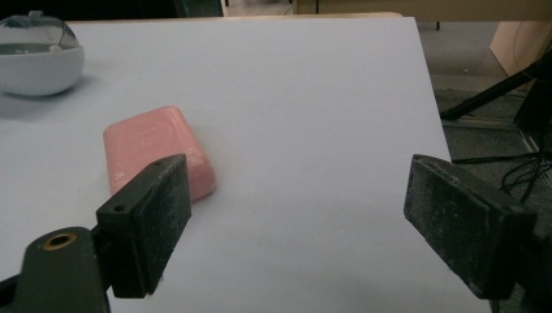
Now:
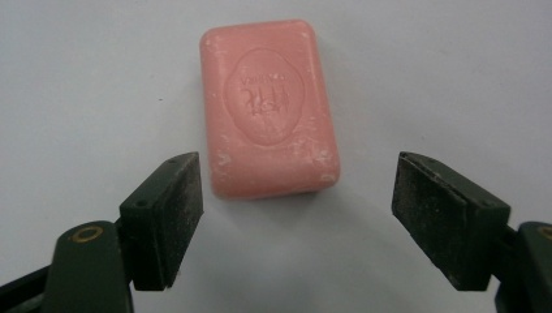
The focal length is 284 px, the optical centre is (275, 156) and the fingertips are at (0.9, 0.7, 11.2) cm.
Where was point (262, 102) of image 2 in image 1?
[146, 143]
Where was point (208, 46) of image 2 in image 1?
[108, 131]
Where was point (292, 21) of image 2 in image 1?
[163, 107]
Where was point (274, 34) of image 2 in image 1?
[152, 114]
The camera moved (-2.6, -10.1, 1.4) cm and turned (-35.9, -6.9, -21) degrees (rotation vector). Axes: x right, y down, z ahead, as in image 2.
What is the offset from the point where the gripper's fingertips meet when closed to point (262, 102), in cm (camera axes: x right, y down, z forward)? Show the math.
In image 1: (146, 143)
Lens distortion: small
Without the rotation = (146, 143) rotated by (35.9, 6.9, 21) degrees = (206, -119)
Shift in y = -119 − 102 = -221 px
Pixels from centre = -119 − 156 = -275 px
Depth = (focal length × move down − pixels from centre × move ahead) ÷ shift = (284 × (-10.1) − (-275) × 1.4) ÷ (-221) = (-2868.4 − (-385)) ÷ (-221) = -2483.4 ÷ (-221) = 11.2 cm
Right of the camera = (x − centre x) × depth ÷ focal length = (262 − 275) × 11.2 ÷ 284 = -0.5 cm
Down from the camera = (y − centre y) × depth ÷ focal length = (102 − 156) × 11.2 ÷ 284 = -2.1 cm
Offset = (right, down, depth) − fingertips = (-0.5, -2.1, 11.2) − (0.9, 0.7, 11.2) = (-1.4, -2.8, 0.0) cm
Would the fingertips close on that exact spot? no
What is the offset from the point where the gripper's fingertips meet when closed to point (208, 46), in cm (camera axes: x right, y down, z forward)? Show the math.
In image 1: (108, 131)
Lens distortion: small
Without the rotation = (108, 131) rotated by (35.9, 6.9, 21) degrees = (162, -158)
Shift in y = -158 − 46 = -204 px
Pixels from centre = -158 − 156 = -314 px
Depth = (focal length × move down − pixels from centre × move ahead) ÷ shift = (284 × (-10.1) − (-314) × 1.4) ÷ (-204) = (-2868.4 − (-439.6)) ÷ (-204) = -2428.8 ÷ (-204) = 11.9 cm
Right of the camera = (x − centre x) × depth ÷ focal length = (208 − 275) × 11.9 ÷ 284 = -2.8 cm
Down from the camera = (y − centre y) × depth ÷ focal length = (46 − 156) × 11.9 ÷ 284 = -4.6 cm
Offset = (right, down, depth) − fingertips = (-2.8, -4.6, 11.9) − (0.9, 0.7, 11.2) = (-3.7, -5.3, 0.7) cm
Would the fingertips close on that exact spot? no
